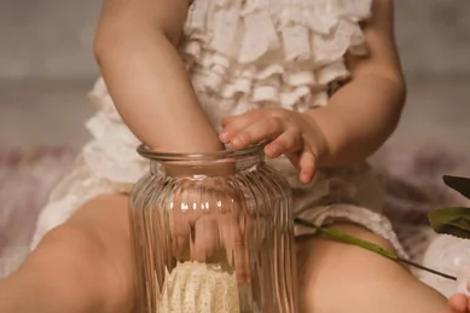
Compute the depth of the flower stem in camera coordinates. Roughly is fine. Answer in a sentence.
The flower stem lies at roughly 109 cm from the camera.
